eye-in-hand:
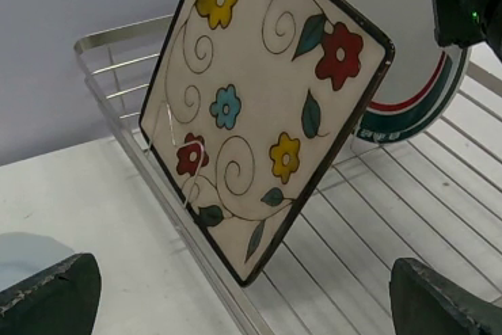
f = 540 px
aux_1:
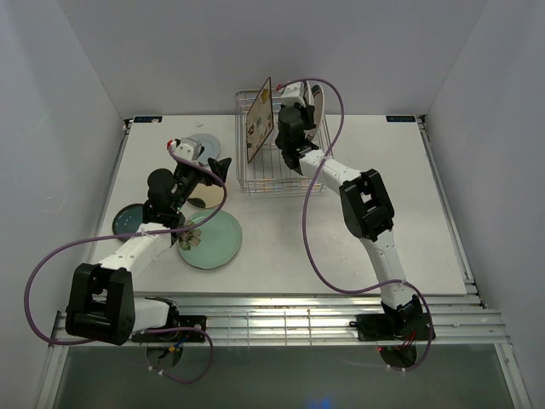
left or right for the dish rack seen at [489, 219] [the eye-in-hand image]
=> Right
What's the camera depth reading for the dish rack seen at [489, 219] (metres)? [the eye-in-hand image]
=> 0.500 m
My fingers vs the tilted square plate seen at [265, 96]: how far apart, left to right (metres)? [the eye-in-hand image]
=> Right by 0.006 m
